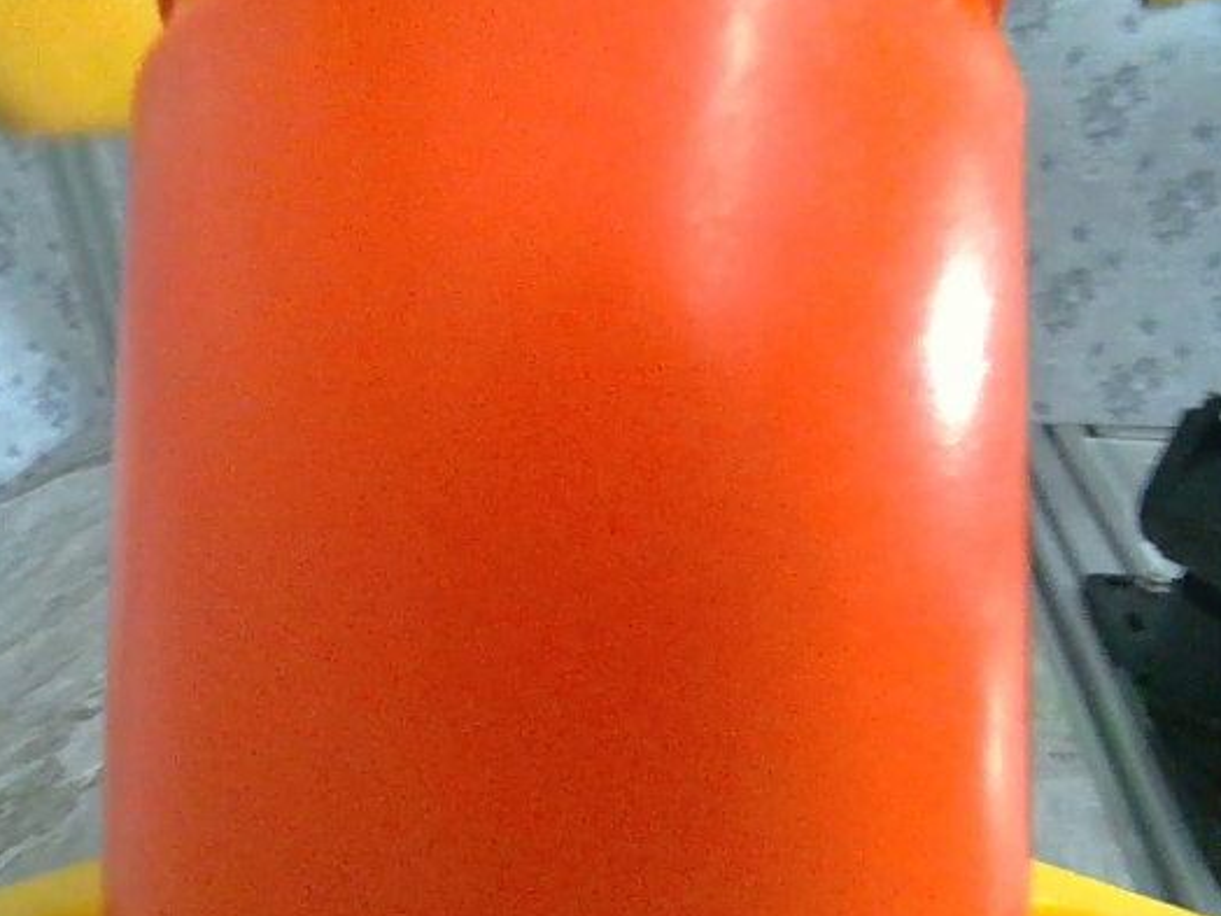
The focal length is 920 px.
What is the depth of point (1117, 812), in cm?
38.6
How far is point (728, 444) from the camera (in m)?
0.046
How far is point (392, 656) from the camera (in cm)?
4.6
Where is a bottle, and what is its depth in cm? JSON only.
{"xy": [572, 560], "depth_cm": 4.5}
